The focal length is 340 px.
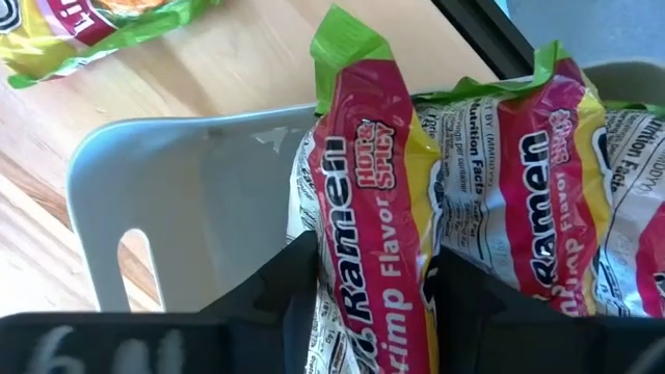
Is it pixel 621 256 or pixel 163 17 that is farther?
pixel 163 17

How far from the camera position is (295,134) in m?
0.176

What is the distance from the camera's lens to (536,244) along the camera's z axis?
81mm

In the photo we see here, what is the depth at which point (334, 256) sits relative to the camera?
0.264ft

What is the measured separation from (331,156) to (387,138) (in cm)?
1.3

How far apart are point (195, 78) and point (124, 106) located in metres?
0.042

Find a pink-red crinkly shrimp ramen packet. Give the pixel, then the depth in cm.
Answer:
(370,208), 7.6 cm

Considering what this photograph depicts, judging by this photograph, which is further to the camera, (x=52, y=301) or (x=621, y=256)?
(x=52, y=301)

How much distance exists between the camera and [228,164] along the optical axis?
0.181 m

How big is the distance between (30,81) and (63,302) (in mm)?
127

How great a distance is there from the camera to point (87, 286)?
0.195m

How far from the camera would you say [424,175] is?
0.248 ft

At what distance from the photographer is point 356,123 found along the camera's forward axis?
7.7cm

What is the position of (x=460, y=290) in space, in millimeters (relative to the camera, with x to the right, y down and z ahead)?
(26, 21, 70)

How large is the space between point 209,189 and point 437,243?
0.140 m

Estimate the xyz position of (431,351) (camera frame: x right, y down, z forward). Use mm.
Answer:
(23, 38, 78)

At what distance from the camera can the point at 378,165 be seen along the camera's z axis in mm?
76

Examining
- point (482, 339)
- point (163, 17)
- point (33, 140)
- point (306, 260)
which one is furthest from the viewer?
point (33, 140)

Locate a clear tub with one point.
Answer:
(178, 197)
